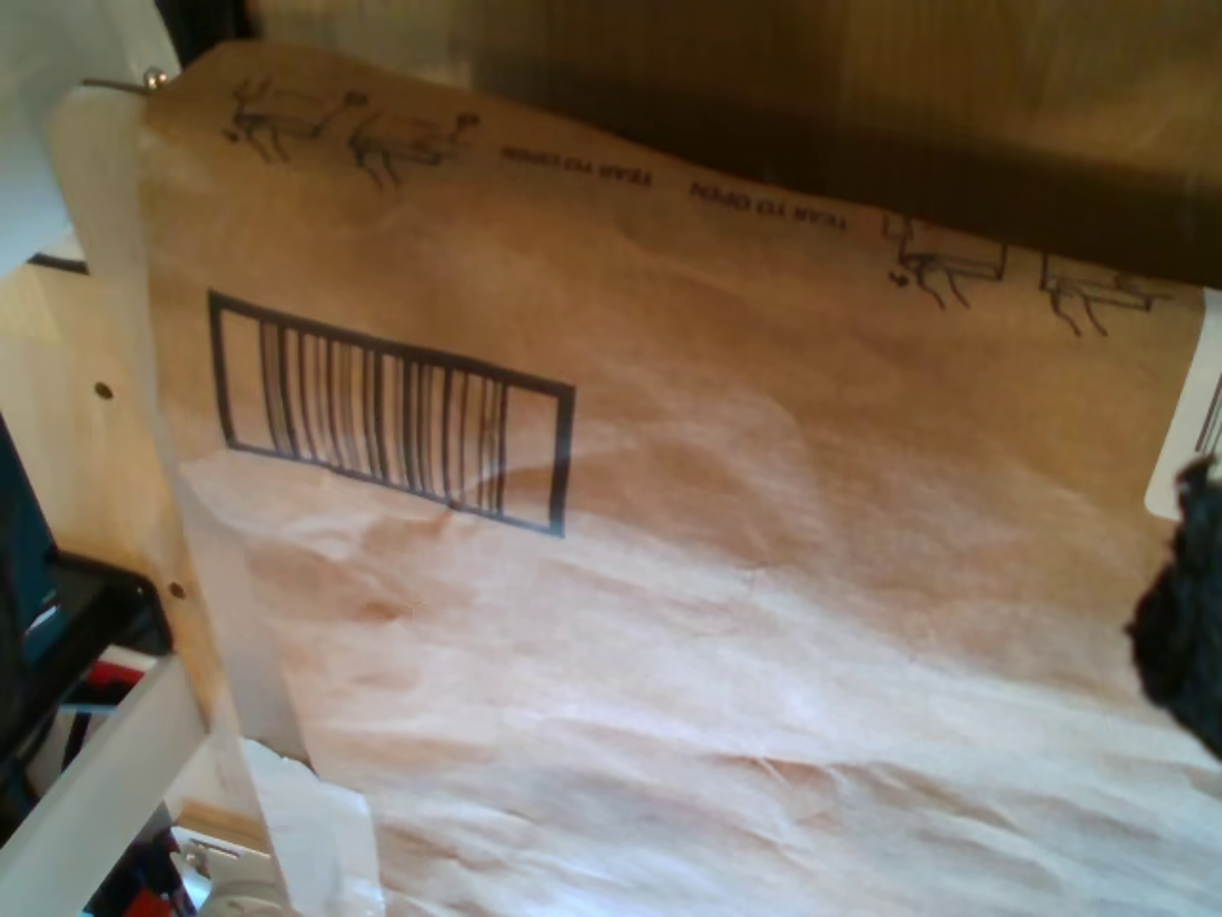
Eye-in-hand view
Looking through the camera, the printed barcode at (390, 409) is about 218 mm away.
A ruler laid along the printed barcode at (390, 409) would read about 74 mm.
